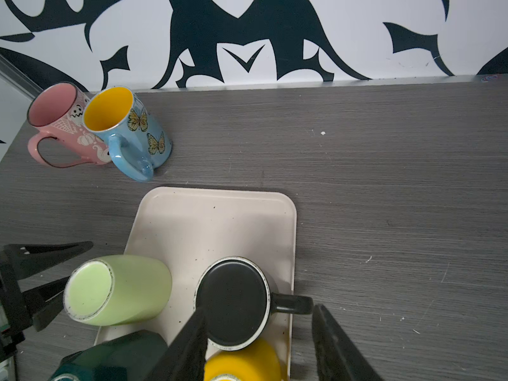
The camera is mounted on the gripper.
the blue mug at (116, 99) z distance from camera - 0.351 m
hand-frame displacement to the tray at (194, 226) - left by 0.105 m, down by 0.119 m, forward by 0.231 m
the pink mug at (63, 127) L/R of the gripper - left
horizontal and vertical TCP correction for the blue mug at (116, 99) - left by 0.232 m, up by 0.058 m
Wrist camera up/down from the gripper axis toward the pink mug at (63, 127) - up
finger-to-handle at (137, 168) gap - 0.325 m
